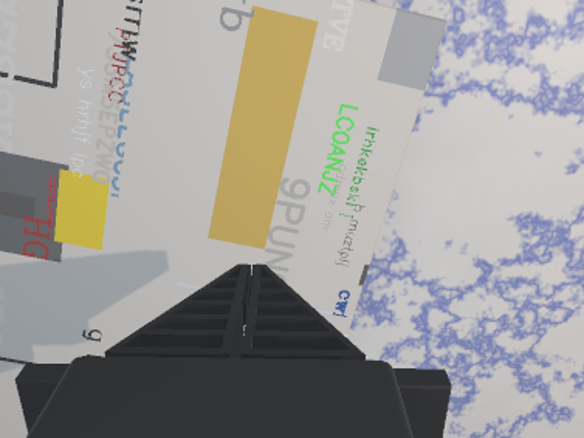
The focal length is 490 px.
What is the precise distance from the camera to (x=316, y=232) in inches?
7.63

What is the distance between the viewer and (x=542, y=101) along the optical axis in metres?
0.242

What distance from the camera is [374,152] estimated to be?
18.3 cm

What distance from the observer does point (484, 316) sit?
28.5 centimetres

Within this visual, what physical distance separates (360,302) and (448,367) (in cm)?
7.0

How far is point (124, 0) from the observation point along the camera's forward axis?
16.1cm

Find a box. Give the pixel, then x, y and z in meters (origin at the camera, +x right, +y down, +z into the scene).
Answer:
(158,144), at (-0.049, -0.027, 0.179)

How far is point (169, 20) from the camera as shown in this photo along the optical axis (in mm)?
164

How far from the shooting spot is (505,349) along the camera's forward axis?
0.294 m

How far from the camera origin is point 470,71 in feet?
0.772

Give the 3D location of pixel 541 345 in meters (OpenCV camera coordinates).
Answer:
(0.145, 0.074, 0.294)

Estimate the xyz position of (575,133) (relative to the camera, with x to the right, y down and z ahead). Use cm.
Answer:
(14.1, -4.2, 24.8)
